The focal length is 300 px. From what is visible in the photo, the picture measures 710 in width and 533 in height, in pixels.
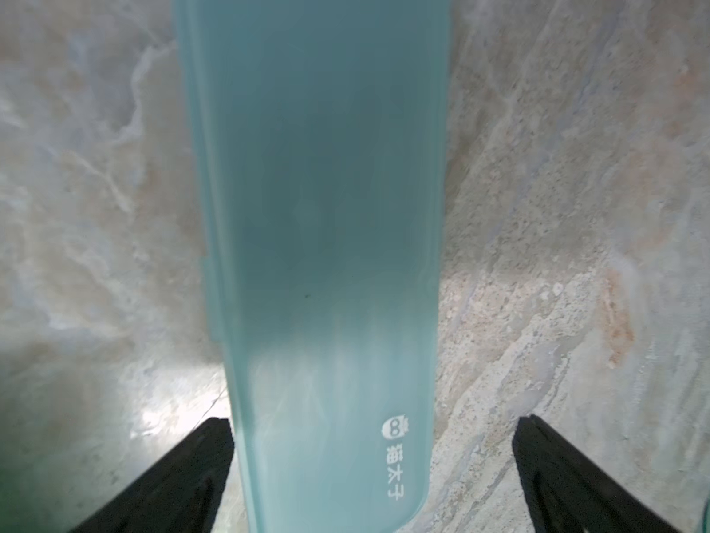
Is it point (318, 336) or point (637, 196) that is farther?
point (637, 196)

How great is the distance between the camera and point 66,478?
0.351 feet

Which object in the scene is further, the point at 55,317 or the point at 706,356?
the point at 706,356

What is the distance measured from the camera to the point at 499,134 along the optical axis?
0.402 ft

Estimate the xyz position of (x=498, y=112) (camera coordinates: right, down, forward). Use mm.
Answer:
(59, -59, 120)

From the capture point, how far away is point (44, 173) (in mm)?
86

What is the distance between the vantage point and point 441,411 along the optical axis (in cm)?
14.9

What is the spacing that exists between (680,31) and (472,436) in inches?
8.30

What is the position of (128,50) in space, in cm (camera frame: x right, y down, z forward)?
(-6.3, -5.6, 8.4)

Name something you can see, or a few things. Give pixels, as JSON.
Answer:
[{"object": "blue pencil case", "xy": [317, 232]}]

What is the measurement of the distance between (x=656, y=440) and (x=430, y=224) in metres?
0.252

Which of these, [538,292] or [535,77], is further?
[538,292]

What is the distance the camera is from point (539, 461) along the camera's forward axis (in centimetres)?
8.3

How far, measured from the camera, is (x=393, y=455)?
0.142m

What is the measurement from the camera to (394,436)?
0.455ft

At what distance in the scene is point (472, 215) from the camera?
0.129 meters

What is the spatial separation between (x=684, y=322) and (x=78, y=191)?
12.56 inches

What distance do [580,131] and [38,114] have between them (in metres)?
0.196
